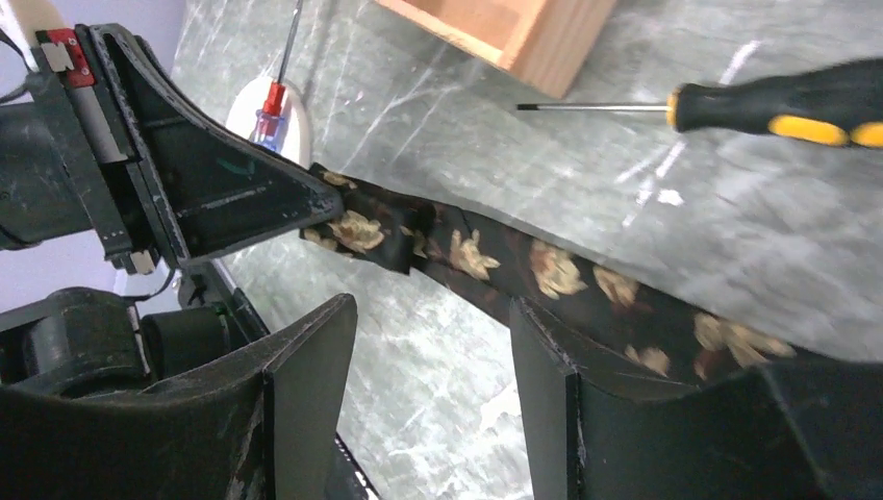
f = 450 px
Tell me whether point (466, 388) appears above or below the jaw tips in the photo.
below
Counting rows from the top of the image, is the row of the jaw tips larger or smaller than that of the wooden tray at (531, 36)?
larger
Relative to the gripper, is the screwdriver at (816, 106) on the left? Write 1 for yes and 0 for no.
0
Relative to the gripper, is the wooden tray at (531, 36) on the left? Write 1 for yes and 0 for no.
0
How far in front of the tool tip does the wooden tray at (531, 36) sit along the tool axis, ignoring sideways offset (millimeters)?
88mm
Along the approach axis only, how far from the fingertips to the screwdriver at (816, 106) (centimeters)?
3.9cm
